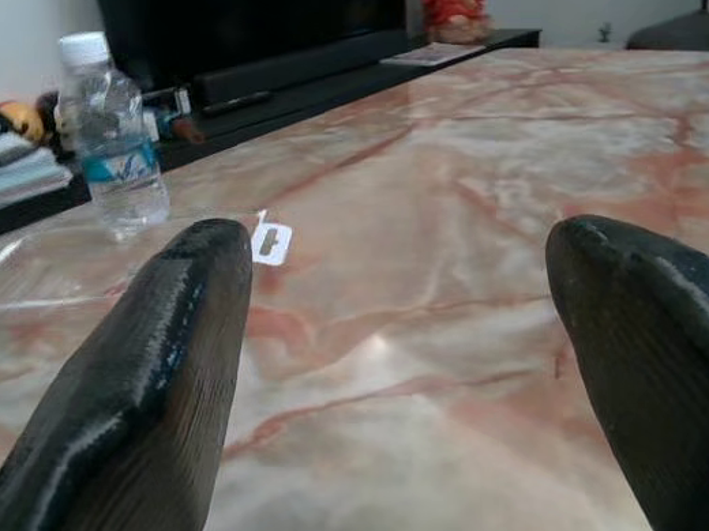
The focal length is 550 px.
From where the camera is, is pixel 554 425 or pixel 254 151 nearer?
pixel 554 425

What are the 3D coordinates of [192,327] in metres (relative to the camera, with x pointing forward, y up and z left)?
(0.063, -0.007, 0.019)

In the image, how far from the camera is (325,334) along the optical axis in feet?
0.89

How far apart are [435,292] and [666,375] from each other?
8.88 inches

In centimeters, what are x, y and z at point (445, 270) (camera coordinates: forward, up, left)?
(31.1, -0.3, -5.0)

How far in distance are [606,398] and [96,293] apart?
0.31 meters

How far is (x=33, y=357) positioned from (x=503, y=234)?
27.6 cm

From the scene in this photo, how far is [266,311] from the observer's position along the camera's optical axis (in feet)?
0.96

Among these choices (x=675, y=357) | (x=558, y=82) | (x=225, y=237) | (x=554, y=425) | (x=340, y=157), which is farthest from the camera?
(x=558, y=82)

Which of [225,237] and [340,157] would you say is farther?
[340,157]

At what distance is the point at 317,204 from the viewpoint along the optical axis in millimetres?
410

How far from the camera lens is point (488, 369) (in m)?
0.24

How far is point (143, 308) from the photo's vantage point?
63 millimetres

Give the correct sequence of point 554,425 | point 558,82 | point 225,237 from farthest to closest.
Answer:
point 558,82 > point 554,425 > point 225,237

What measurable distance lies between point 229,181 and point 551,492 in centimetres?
37.3

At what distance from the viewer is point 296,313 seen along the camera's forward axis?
0.29 metres

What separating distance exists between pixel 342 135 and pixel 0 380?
0.39m

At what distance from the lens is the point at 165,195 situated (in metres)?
0.41

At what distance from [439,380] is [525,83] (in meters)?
0.52

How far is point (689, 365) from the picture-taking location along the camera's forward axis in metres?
0.06

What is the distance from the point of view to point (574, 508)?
0.18 meters

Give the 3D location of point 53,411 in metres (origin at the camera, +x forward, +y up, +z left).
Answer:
(0.054, -0.015, 0.031)

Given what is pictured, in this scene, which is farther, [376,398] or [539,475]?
[376,398]
